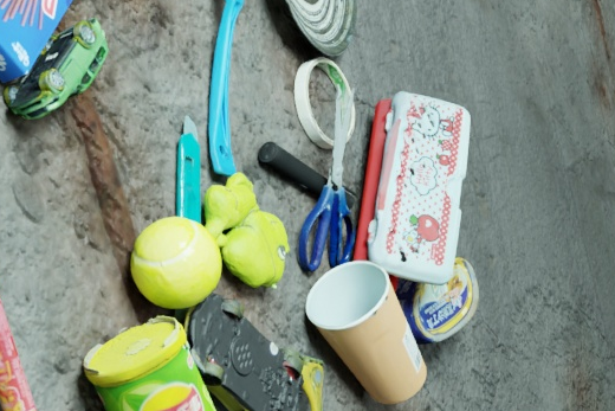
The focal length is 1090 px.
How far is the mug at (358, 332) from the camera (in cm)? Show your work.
Opposite edges: (324, 273), (419, 391)
True size ≈ 13.6 cm
Apparent size = √((419 − 324)² + (391 − 273)²) = 151 px
Distance from the camera = focal length × true size ÷ apparent size = 1090 × 13.6 ÷ 151 = 98.2 cm
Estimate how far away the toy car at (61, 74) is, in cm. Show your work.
Opposite edges: (98, 19), (10, 112)
True size ≈ 8.5 cm
Apparent size = √((98 − 10)² + (112 − 19)²) = 128 px
Distance from the camera = focal length × true size ÷ apparent size = 1090 × 8.5 ÷ 128 = 72.4 cm
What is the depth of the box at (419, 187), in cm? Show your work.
Opposite edges: (432, 97), (405, 279)
True size ≈ 17.6 cm
Apparent size = √((432 − 405)² + (279 − 97)²) = 184 px
Distance from the camera = focal length × true size ÷ apparent size = 1090 × 17.6 ÷ 184 = 104.3 cm
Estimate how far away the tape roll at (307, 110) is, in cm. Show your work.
Opposite edges: (325, 57), (325, 149)
True size ≈ 8.6 cm
Apparent size = 149 − 57 = 92 px
Distance from the camera = focal length × true size ÷ apparent size = 1090 × 8.6 ÷ 92 = 101.9 cm
